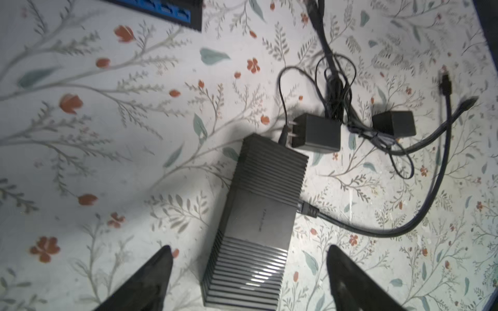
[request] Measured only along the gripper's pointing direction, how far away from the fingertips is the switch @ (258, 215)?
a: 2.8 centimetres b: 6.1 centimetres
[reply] b: 6.1 centimetres
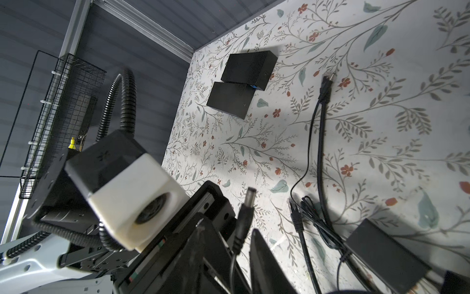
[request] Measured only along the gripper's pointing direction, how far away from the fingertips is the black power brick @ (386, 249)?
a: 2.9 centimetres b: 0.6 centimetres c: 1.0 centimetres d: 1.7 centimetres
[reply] a: 2.9 centimetres
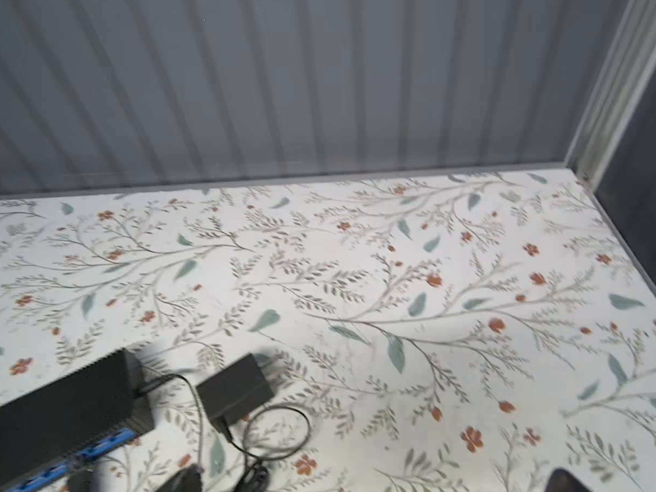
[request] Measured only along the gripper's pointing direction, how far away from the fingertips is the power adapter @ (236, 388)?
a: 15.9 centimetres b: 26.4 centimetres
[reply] a: 15.9 centimetres
